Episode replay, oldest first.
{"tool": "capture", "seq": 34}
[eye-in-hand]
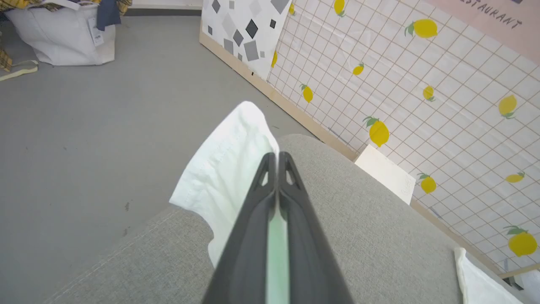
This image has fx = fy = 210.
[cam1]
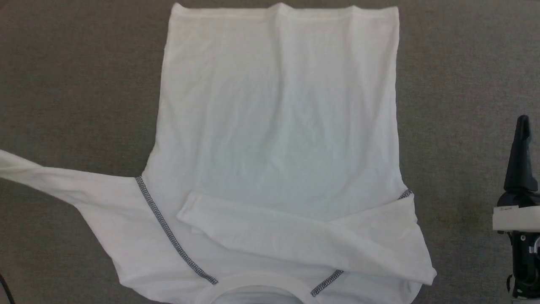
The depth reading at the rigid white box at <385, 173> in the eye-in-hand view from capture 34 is 765 millimetres.
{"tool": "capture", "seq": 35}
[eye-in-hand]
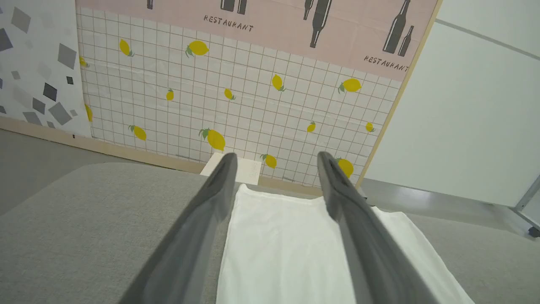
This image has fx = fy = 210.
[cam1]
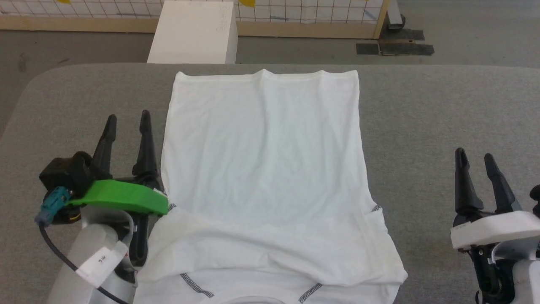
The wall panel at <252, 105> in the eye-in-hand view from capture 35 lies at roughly 856 millimetres from the camera.
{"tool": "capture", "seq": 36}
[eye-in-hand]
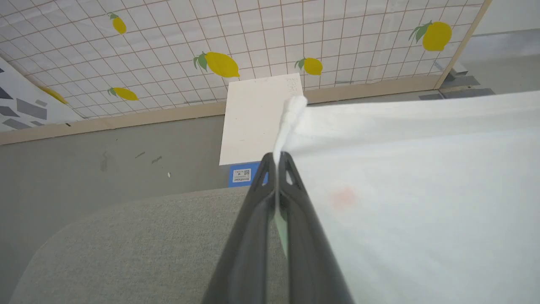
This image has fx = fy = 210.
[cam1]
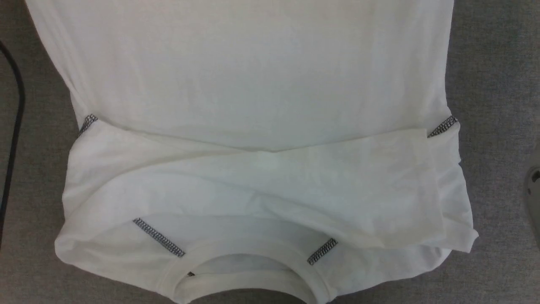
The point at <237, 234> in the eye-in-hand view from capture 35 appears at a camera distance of 296 millimetres.
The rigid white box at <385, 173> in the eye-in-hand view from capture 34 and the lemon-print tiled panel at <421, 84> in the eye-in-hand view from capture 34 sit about 328 millimetres from each other.
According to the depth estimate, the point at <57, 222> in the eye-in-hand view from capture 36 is 655 millimetres from the camera.
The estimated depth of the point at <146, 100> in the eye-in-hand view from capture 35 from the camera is 870 millimetres.
